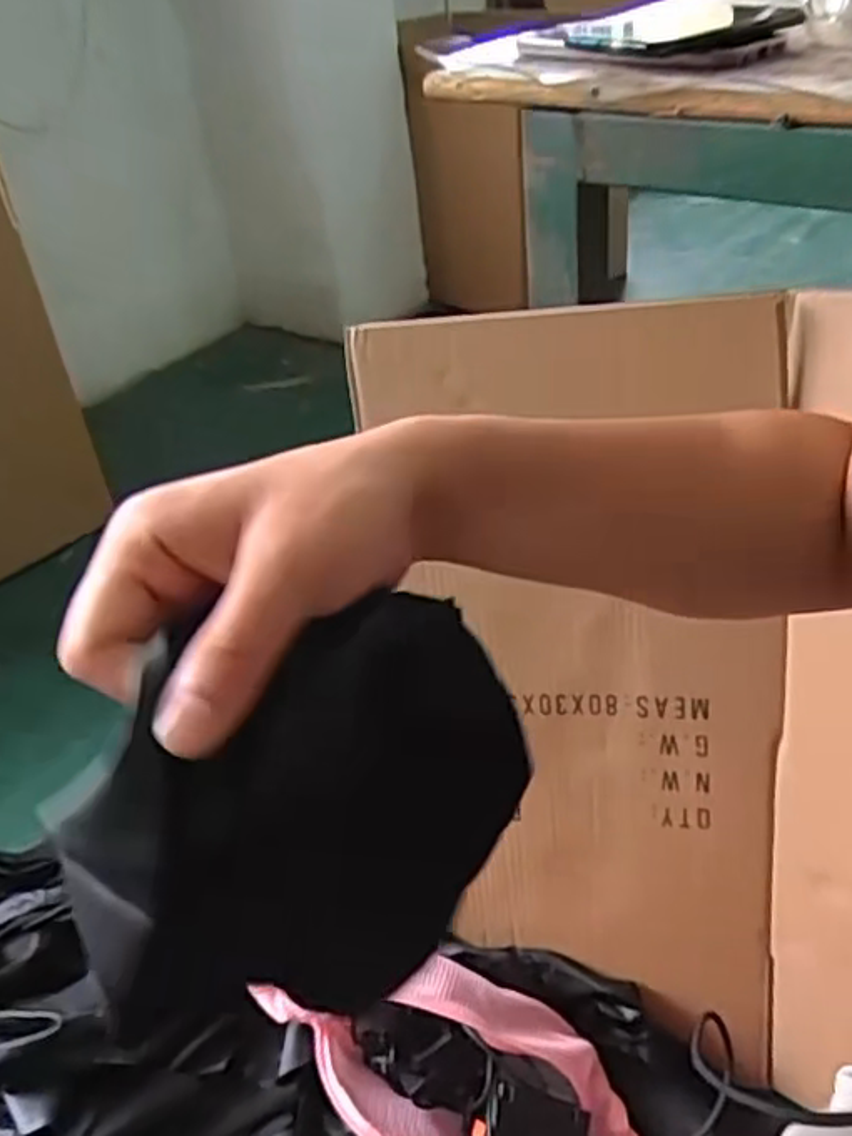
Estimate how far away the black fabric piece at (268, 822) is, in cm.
36.6
